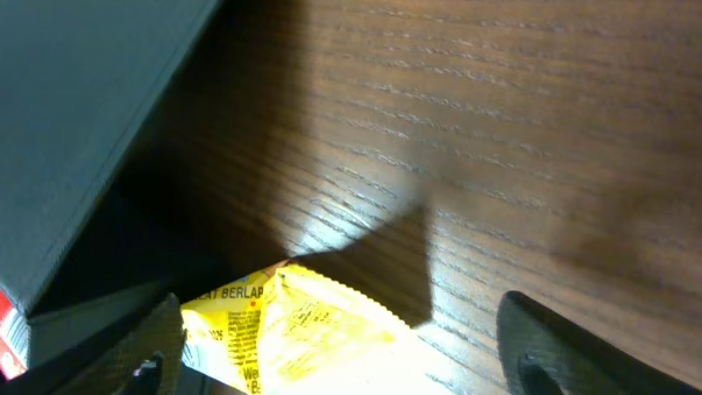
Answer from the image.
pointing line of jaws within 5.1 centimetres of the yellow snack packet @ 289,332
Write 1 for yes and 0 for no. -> 1
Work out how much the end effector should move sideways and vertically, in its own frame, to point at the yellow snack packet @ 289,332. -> left by 1.5 centimetres, then down by 2.6 centimetres
